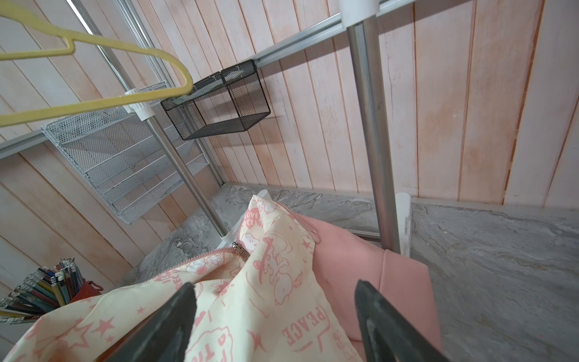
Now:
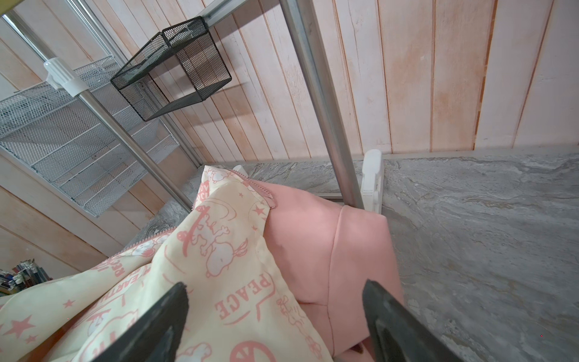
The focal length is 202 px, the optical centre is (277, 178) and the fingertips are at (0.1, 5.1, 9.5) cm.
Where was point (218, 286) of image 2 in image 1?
[283, 313]
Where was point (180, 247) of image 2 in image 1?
[257, 275]
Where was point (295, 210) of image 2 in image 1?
[339, 248]
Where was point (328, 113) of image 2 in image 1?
[381, 169]
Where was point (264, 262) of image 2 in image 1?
[317, 295]
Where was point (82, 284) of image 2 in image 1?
[151, 293]
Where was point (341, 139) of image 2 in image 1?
[389, 188]
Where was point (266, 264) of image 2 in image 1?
[319, 297]
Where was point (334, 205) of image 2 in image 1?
[377, 248]
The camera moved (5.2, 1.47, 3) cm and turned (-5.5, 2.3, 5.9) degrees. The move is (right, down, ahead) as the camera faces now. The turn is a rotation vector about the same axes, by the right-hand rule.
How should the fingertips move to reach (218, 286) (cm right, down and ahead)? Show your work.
Match in image 1: (283, 313)
Lens distortion: small
Corrected for the turn = (283, 313) rotated by (5.5, -2.3, -5.9) degrees = (287, 286)
Disparity in x = 287 - 218 = 69 px
Pixels from centre = 287 - 277 = 10 px
Depth = (focal length × move right - pixels from centre × move ahead) / disparity = (202 × 5.2 - 10 × 3) / 69 = (1050.4 - 30) / 69 = 1020.4 / 69 = 14.8 cm
Right of the camera ≈ -4.3 cm
Down from the camera ≈ 7.3 cm
From the fingertips = (right, down, depth) - fingertips = (-4.3, 7.3, 14.8) - (0.1, 5.1, 9.5) = (-4.4, 2.2, 5.3) cm
If I closed now, would that point be between the fingertips? no
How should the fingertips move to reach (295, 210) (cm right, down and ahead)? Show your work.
Match in image 1: (339, 248)
Lens distortion: small
Corrected for the turn = (339, 248) rotated by (5.5, -2.3, -5.9) degrees = (334, 220)
Disparity in x = 334 - 295 = 39 px
Pixels from centre = 334 - 277 = 57 px
Depth = (focal length × move right - pixels from centre × move ahead) / disparity = (202 × 5.2 - 57 × 3) / 39 = (1050.4 - 171) / 39 = 879.4 / 39 = 22.5 cm
Right of the camera ≈ 2.0 cm
Down from the camera ≈ 3.3 cm
From the fingertips = (right, down, depth) - fingertips = (2.0, 3.3, 22.5) - (0.1, 5.1, 9.5) = (1.9, -1.8, 13.0) cm
If I closed now, would that point be between the fingertips? no
